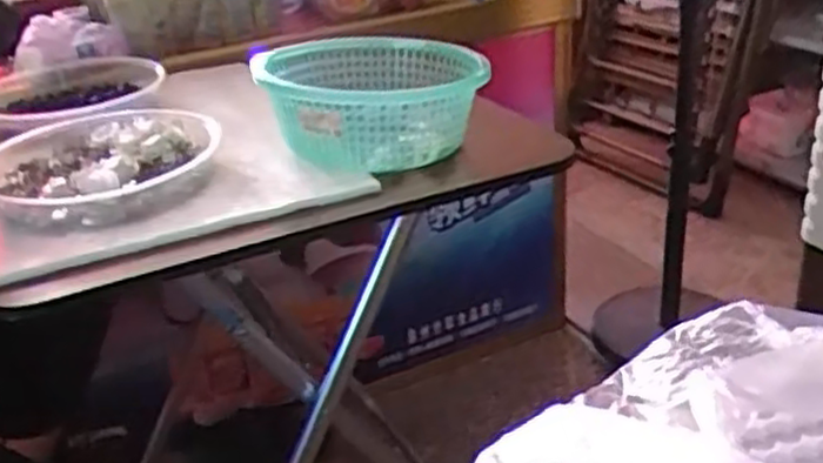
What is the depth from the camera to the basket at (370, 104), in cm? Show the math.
Opposite edges: (250, 75), (491, 75)
Actual span parallel to the image plane ≈ 25.3 cm
Span in pixels = 491 - 250 = 241 px
Focal length ≈ 880 px
Distance = focal length * actual span / span in pixels = 880 * 25.3 / 241 = 92.4 cm
